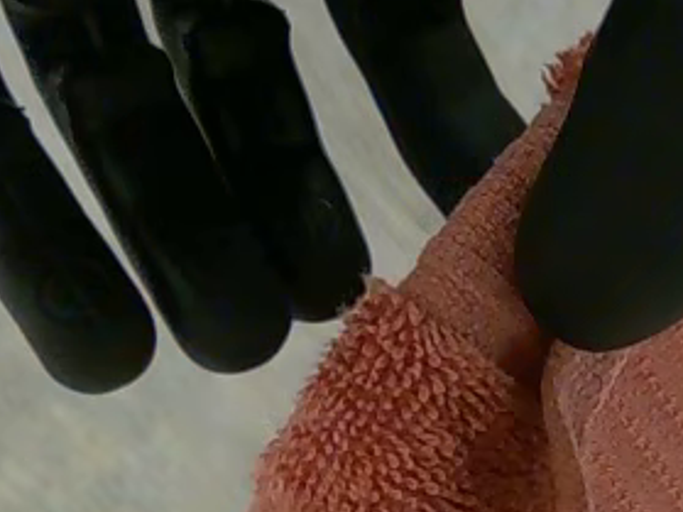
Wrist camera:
How far into the scene is the surface at (277, 417), counting from the camera in centimeters? -> 68.4cm
How far into the scene is the surface at (62, 420), counting from the camera in centimeters? -> 62.7cm
How far into the scene is the surface at (561, 15), counting from the camera in centimeters? -> 79.4cm
